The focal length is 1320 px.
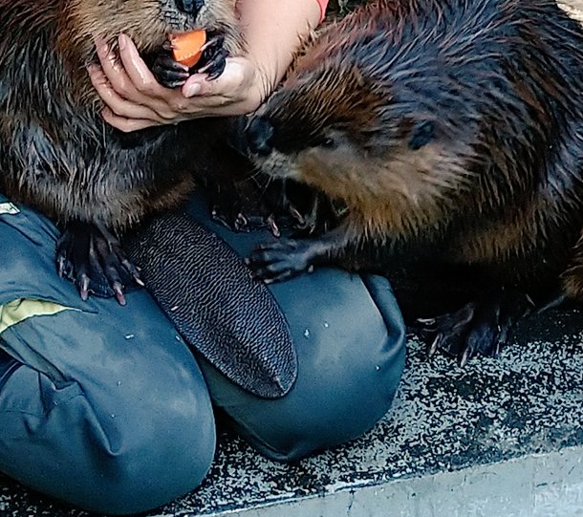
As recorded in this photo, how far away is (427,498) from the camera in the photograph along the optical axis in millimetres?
1810

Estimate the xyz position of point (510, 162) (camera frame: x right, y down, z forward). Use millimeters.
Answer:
(329, -144, 2001)

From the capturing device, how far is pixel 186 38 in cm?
170

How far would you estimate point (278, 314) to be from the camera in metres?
1.84

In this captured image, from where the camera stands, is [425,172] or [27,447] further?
[425,172]

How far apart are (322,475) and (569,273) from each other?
60cm

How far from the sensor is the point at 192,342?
1798 millimetres

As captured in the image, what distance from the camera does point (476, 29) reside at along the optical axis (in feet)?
6.49

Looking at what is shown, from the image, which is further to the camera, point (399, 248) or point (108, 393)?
point (399, 248)

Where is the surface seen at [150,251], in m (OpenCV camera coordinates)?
(-0.20, -0.01, 1.90)

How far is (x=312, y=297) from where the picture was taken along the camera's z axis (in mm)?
1889

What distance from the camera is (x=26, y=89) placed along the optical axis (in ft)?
5.93

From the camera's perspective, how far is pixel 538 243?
83.0 inches

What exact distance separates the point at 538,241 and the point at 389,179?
30 centimetres

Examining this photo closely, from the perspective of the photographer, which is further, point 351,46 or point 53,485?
point 351,46

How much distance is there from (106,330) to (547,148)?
0.75m

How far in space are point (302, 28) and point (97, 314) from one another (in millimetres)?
508

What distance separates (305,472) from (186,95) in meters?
0.53

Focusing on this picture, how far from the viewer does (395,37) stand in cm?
196

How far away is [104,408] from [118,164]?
15.2 inches

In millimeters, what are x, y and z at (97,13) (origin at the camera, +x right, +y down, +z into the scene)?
(-257, -325, 1734)
